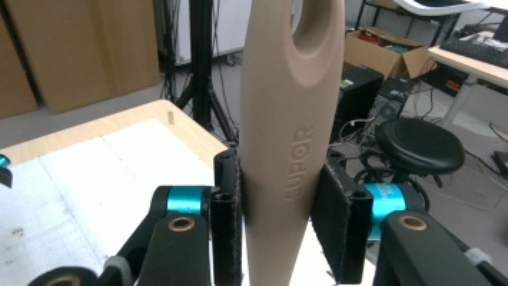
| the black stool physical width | 11.3 inches. |
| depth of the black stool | 43.9 inches. |
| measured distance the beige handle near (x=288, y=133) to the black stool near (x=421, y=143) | 47.7 inches. |
